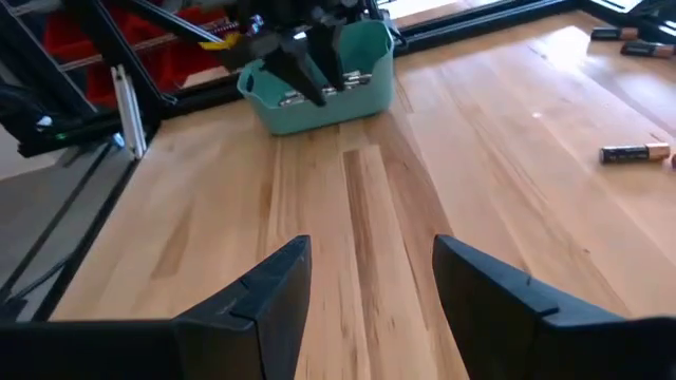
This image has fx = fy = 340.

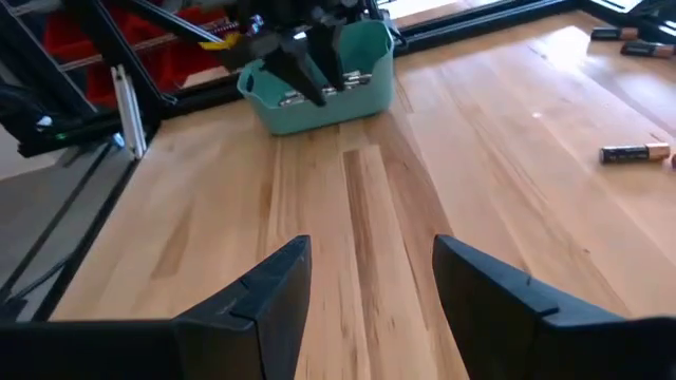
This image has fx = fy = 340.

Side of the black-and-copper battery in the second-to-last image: right.
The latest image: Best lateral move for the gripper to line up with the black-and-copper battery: right.
